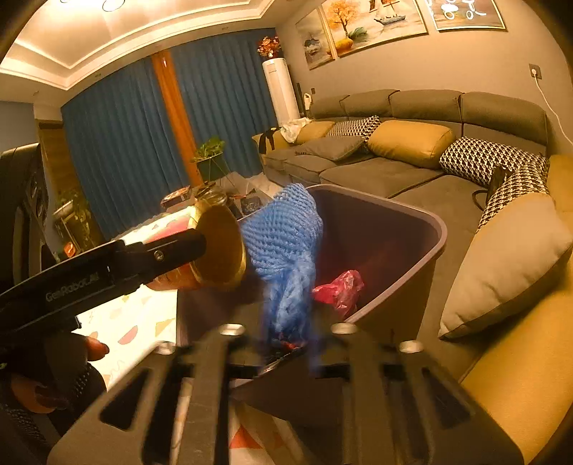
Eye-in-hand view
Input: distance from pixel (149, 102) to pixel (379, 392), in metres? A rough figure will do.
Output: 3.48 m
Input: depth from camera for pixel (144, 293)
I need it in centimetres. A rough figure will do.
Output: 29 cm
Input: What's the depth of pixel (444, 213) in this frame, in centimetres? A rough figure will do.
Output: 66 cm
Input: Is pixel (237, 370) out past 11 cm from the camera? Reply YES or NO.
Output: NO
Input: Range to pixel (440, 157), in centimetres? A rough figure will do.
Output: 100 cm
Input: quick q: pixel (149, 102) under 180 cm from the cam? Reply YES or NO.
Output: NO
